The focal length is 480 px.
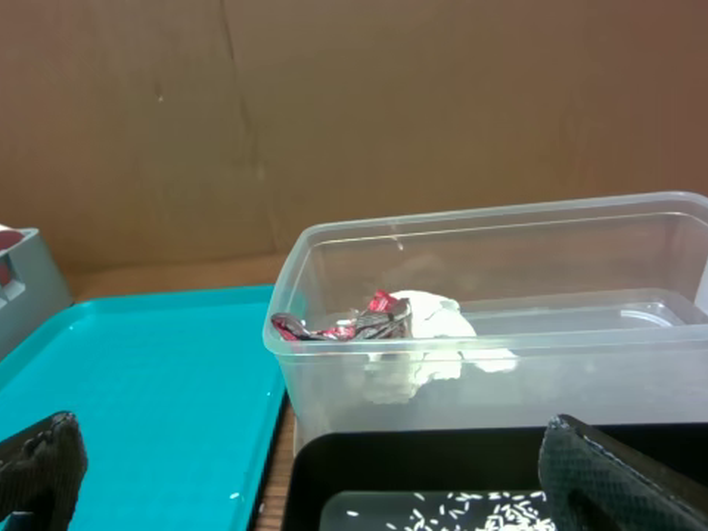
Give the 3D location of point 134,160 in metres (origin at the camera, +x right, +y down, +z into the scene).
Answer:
(-0.282, -0.136, 0.590)

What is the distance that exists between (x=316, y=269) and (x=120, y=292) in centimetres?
32.5

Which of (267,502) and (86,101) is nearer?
(267,502)

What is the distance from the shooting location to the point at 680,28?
505 mm

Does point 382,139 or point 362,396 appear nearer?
point 362,396

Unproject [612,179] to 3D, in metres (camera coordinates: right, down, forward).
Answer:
(0.296, -0.099, 0.577)

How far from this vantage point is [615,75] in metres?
0.53

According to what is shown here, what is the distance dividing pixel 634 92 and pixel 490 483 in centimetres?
45.3

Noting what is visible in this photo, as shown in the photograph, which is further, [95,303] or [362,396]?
[95,303]

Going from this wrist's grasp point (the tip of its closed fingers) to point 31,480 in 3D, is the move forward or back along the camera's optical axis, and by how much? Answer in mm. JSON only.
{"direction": "back", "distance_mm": 21}

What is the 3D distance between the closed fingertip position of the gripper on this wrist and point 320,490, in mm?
216

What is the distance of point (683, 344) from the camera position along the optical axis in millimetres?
247

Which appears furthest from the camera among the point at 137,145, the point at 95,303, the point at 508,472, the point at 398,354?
the point at 137,145

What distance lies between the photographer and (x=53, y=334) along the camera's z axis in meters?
0.50

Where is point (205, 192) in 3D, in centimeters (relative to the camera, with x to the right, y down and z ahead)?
(-19.3, -9.5, 60.7)

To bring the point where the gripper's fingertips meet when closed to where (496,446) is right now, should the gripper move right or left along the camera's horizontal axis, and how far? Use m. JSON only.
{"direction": "right", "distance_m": 0.088}

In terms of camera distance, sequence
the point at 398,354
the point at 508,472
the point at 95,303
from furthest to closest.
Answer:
1. the point at 95,303
2. the point at 508,472
3. the point at 398,354

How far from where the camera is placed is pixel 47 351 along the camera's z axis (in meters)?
0.48

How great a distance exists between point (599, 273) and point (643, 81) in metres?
0.24

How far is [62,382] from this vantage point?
424mm

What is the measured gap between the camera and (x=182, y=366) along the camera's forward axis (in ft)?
1.41

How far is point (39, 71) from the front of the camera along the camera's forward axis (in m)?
0.54

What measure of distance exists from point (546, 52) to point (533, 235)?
0.753 feet

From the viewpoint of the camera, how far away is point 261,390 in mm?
390

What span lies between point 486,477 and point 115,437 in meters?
0.27

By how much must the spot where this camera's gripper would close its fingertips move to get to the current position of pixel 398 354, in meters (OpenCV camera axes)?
(0.033, 0.014, 0.167)

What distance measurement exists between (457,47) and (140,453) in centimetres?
49.1
